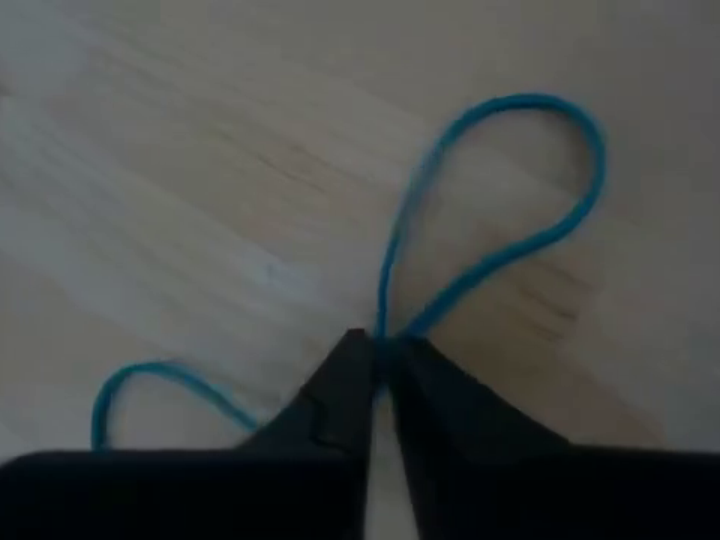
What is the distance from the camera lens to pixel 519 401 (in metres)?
0.078

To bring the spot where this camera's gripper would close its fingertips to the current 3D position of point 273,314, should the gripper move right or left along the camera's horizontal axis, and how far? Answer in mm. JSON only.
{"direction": "left", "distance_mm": 20}

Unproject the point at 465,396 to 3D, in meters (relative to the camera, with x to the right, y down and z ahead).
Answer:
(0.016, 0.019, 0.073)

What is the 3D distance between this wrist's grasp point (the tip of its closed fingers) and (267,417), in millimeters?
29

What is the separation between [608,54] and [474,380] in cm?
5.4

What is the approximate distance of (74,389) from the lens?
10.2 centimetres

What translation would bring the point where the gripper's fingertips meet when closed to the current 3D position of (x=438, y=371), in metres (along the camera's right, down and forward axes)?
(0.009, -0.002, -0.027)

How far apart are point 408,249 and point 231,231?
33 millimetres

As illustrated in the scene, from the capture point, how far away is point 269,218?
0.290 feet

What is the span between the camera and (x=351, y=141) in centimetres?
8.4

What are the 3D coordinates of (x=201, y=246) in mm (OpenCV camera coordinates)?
(-30, -4, 92)

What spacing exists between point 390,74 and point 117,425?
0.090 m

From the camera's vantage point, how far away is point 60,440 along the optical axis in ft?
0.344

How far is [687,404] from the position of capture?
0.072 metres

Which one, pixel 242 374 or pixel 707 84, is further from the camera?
pixel 242 374

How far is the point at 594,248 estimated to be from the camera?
0.078 meters

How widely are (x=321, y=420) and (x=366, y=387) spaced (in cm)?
1.4

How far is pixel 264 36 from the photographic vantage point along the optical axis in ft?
0.282

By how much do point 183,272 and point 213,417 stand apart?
0.098ft

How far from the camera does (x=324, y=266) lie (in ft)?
0.285

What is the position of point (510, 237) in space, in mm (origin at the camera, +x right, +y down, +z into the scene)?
(24, -5, 81)

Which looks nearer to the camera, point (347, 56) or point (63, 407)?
point (347, 56)

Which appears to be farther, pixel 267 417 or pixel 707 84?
pixel 267 417

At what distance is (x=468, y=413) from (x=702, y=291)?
0.127 feet
